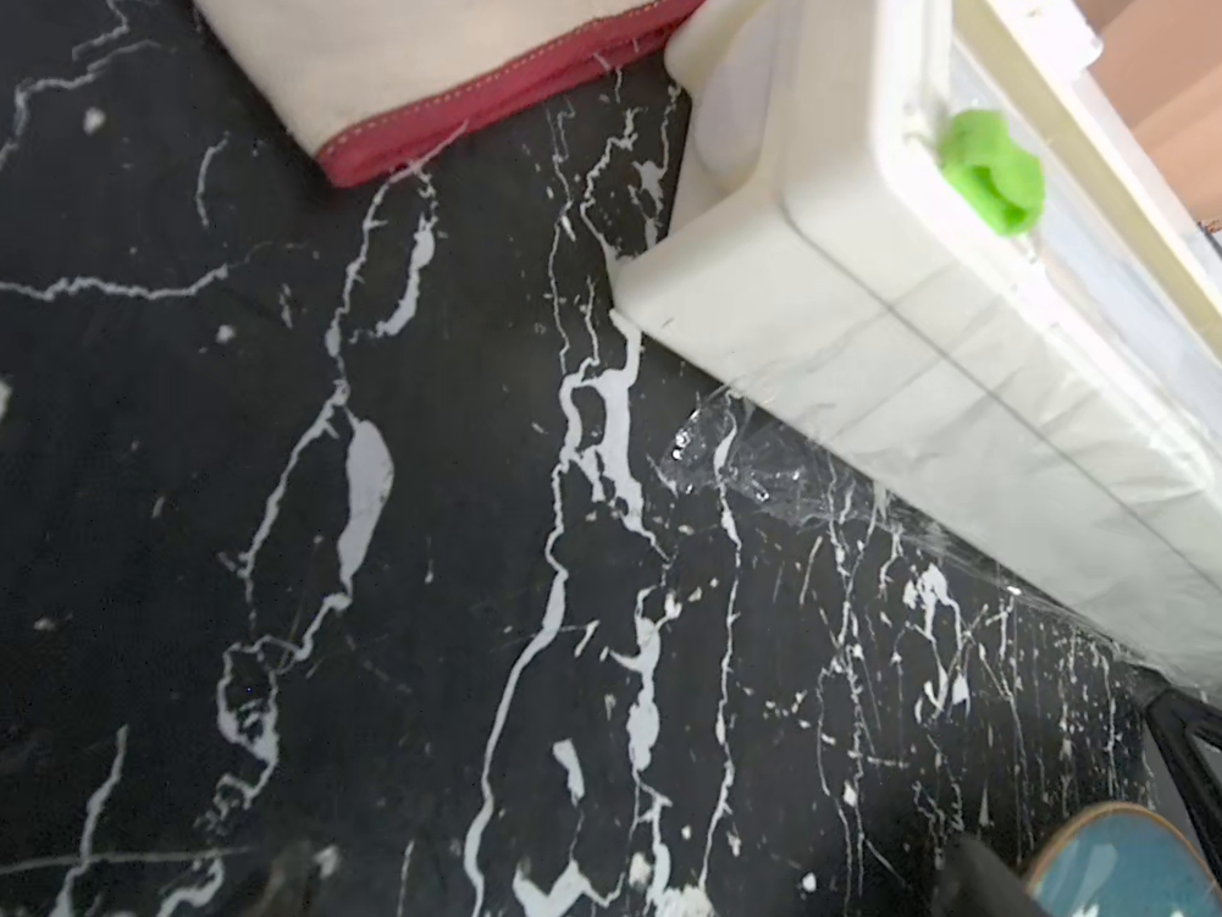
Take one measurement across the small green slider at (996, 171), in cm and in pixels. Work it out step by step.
Real span ≈ 2.2 cm
Edge pixels: (950, 120), (1038, 217)
Span in pixels = √((1038 - 950)² + (217 - 120)²) = 131 px
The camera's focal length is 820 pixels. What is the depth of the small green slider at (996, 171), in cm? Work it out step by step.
Depth = focal length × real span / span in pixels = 820 × 2.2 / 131 = 13.8 cm
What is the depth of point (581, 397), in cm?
17.9
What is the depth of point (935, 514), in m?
0.245
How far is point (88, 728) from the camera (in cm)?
11.2
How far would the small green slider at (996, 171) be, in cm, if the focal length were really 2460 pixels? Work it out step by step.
Depth = focal length × real span / span in pixels = 2460 × 2.2 / 131 = 41.3 cm
